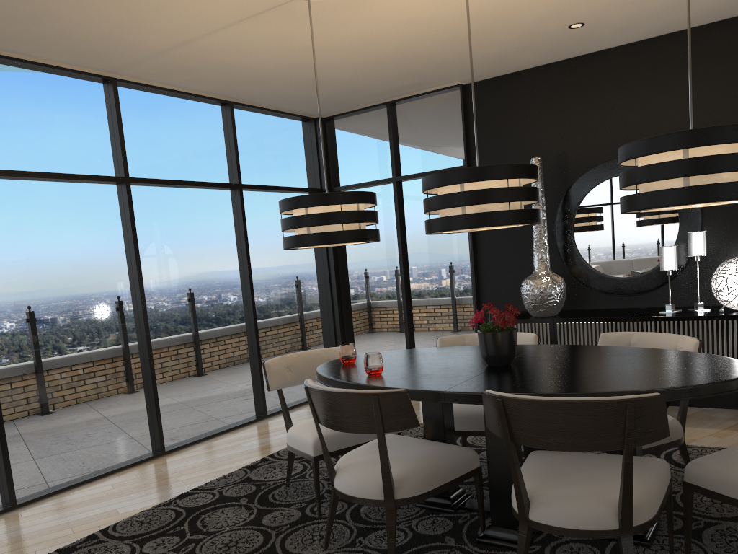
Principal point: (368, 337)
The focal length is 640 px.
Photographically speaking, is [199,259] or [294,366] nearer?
[294,366]

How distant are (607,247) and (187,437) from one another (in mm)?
3625

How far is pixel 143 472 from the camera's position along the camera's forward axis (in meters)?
4.42

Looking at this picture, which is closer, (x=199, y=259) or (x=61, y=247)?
(x=61, y=247)

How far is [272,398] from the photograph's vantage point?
5810mm

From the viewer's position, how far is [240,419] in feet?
18.0

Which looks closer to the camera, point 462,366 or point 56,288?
point 462,366

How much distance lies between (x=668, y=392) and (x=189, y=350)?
3713mm

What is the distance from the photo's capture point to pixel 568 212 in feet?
16.8

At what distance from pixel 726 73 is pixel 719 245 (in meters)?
1.18

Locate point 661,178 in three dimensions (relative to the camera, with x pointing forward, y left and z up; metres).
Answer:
(2.32, -1.07, 0.58)

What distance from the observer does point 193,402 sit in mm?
5070

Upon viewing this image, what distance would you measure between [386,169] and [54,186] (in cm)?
295

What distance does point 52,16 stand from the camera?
3.35m

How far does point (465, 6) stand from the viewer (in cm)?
373

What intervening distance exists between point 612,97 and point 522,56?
752 millimetres

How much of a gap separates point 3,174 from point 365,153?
323 centimetres

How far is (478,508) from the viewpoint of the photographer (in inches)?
126

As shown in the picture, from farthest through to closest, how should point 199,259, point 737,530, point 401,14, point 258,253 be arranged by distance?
1. point 258,253
2. point 199,259
3. point 401,14
4. point 737,530

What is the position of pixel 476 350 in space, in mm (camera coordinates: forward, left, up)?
(3554, -598, -68)

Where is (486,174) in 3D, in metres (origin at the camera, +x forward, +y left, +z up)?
(2.72, -0.50, 0.70)

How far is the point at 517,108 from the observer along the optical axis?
524cm

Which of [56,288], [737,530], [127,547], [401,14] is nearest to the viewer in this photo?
[737,530]
